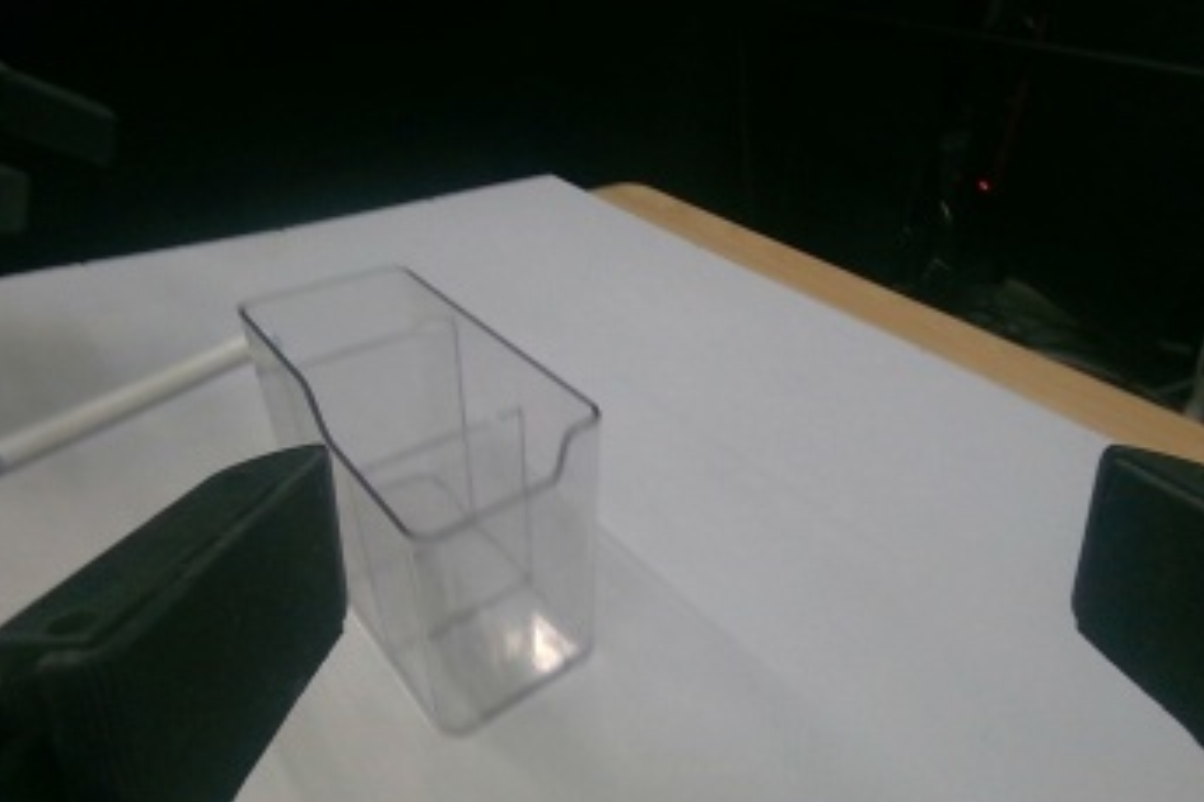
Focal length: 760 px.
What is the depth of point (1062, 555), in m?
0.32
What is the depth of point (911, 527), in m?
0.34
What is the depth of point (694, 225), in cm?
68.2
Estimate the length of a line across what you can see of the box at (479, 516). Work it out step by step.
Real span ≈ 16.1 cm
Edge pixels: (368, 270), (553, 678)
Span in the image = √((553 - 368)² + (678 - 270)²) = 448 px
